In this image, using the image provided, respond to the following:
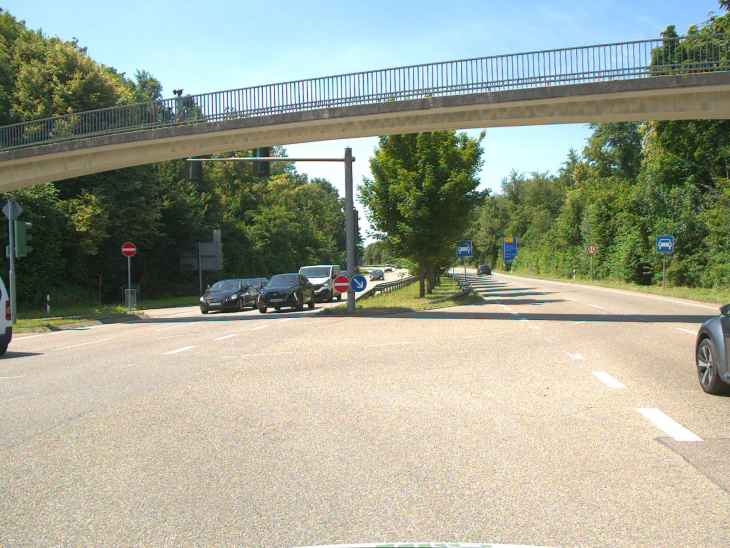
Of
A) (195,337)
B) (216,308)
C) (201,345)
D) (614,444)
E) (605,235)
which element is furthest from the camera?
(605,235)

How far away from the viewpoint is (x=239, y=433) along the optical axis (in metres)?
7.15

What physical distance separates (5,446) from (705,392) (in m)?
7.85

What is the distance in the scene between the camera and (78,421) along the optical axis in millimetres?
7908

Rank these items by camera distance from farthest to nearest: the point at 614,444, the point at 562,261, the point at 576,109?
the point at 562,261
the point at 576,109
the point at 614,444

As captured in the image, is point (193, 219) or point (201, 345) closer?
point (201, 345)

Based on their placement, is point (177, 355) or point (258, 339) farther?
point (258, 339)

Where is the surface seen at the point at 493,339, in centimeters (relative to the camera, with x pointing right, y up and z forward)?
(283, -137, 1605)

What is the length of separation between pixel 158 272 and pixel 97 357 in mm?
43625

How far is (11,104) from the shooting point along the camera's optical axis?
1760 inches

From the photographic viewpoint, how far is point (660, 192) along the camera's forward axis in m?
40.8

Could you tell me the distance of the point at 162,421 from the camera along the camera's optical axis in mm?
7858

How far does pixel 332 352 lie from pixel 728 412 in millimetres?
7707

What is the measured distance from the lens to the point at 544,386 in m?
9.70

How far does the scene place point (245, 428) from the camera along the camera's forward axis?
739 centimetres

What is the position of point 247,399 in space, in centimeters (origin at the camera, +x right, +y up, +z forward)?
(-142, -145, 903)

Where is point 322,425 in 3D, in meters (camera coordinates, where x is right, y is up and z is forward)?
(-0.42, -1.45, 7.45)

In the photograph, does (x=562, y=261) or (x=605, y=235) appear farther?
(x=562, y=261)

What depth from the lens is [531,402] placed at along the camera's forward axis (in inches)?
336

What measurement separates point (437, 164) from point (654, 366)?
22526 mm

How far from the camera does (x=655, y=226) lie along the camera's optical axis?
134ft

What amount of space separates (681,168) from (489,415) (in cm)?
3750

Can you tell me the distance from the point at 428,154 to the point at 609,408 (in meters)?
26.2
